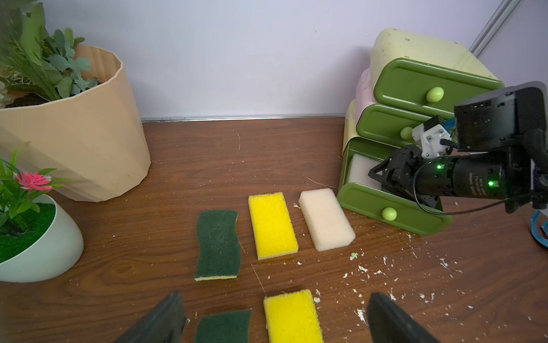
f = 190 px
1. Work out how far the yellow sponge @ <273, 227> is from the camera's viewpoint. I need it in cm. Format: JSON
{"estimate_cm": 34.1}
2. From the wrist camera, does the pale sponge @ <332, 232> show up left or right of the gripper? Format: JSON
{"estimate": "right"}
3. Would moving the gripper 13 cm in its pointing direction leave it still before the pale sponge @ <332, 232>? Format: JSON
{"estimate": true}
